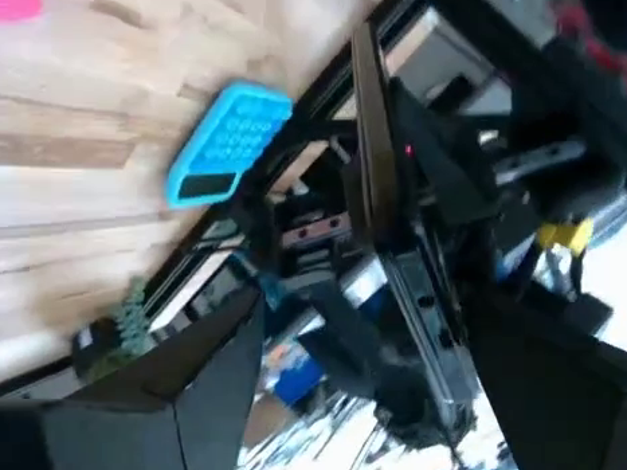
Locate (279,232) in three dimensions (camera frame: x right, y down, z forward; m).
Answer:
(-0.020, -0.001, 0.268)

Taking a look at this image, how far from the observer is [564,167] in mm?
223

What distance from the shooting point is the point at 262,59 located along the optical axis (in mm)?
425

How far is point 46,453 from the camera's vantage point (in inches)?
1.41

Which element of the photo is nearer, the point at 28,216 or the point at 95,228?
the point at 28,216

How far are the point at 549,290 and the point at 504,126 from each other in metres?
0.104

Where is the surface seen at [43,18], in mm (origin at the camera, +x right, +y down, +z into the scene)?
(-155, -125, 254)

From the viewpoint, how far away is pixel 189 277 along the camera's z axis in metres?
0.716

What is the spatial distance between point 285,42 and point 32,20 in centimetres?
22.9

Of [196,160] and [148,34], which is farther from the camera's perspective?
[196,160]

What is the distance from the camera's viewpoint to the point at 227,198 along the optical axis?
59.0 cm

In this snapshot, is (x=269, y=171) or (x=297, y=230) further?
(x=269, y=171)

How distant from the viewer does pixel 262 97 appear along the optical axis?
45.5 cm

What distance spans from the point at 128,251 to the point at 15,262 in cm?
14.6

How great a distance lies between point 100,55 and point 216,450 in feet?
1.002

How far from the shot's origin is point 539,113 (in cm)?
24.1

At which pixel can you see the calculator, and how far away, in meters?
[230, 141], 0.476 meters

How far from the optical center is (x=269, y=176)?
0.609 metres
